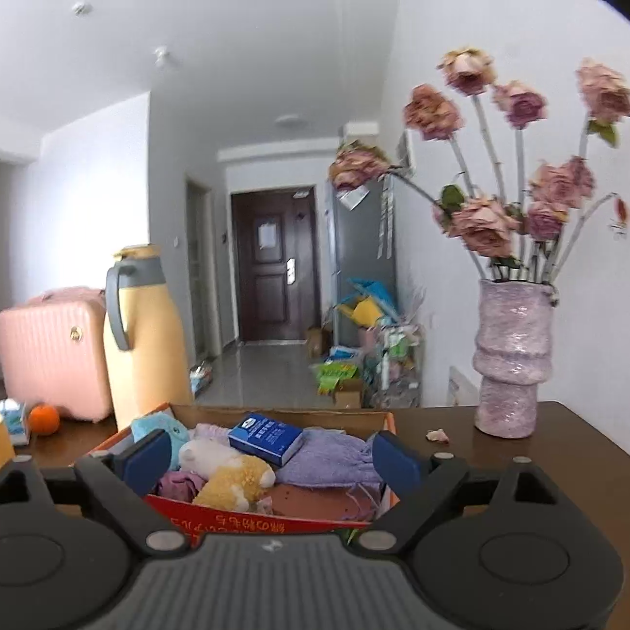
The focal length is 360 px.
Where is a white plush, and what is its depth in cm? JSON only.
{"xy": [203, 458], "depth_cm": 36.4}
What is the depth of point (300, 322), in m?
4.693
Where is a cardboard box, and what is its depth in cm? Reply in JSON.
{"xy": [349, 392], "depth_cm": 210.4}
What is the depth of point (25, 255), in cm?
286.8
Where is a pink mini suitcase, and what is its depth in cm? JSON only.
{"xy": [50, 339], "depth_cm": 57.0}
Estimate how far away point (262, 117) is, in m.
3.136
